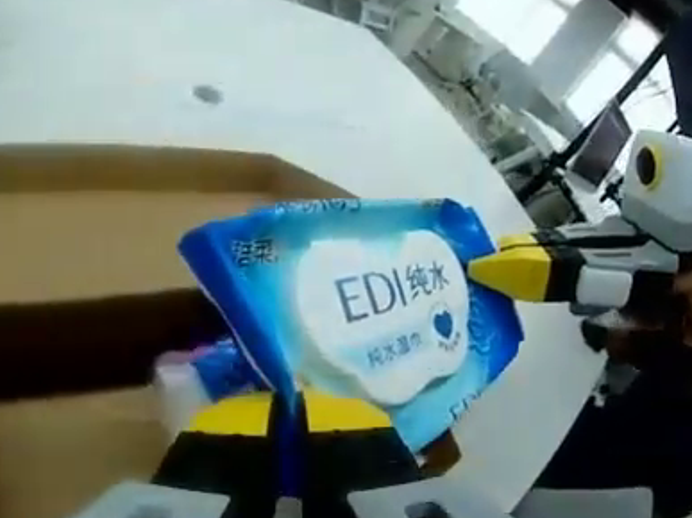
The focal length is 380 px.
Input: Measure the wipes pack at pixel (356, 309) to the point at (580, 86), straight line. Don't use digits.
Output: Four thousand nine hundred eighty-nine millimetres
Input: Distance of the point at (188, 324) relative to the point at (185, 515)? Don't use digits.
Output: One hundred sixty-nine millimetres
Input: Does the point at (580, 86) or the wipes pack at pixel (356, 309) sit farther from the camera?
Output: The point at (580, 86)
